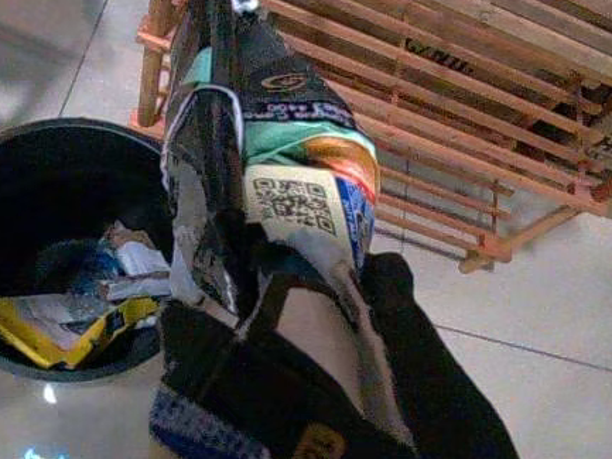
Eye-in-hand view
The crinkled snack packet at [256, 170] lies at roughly 102 mm from the camera.
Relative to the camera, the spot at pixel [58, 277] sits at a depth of 699 mm.
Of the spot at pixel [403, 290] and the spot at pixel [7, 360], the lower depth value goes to the spot at pixel [403, 290].
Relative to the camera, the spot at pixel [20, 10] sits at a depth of 839 mm.
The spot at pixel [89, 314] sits 631 mm from the camera.
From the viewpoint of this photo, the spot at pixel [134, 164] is 600 mm away.
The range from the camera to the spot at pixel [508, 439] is 72 mm.
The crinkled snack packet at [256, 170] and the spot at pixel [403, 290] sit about 33 mm from each other.
